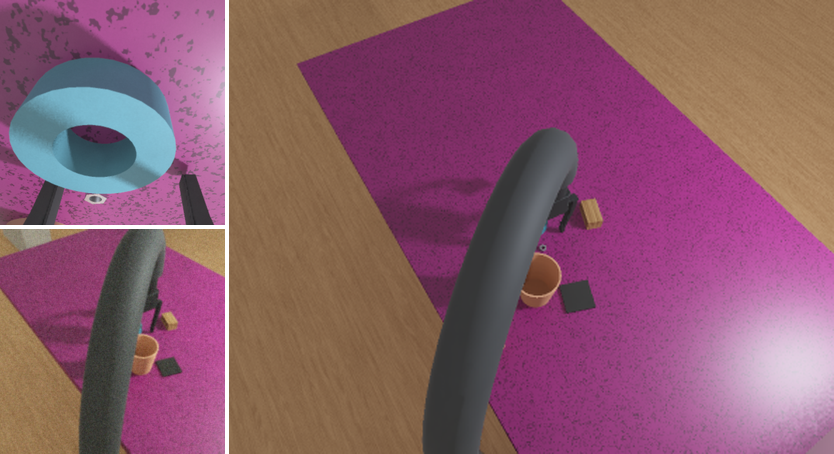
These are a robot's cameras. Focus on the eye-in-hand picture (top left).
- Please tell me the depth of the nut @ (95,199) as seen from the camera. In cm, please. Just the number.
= 13.1
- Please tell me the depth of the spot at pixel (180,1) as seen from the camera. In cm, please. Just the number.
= 5.7
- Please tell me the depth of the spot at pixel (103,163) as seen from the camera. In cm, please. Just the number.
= 9.2
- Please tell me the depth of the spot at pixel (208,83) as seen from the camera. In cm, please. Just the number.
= 7.4
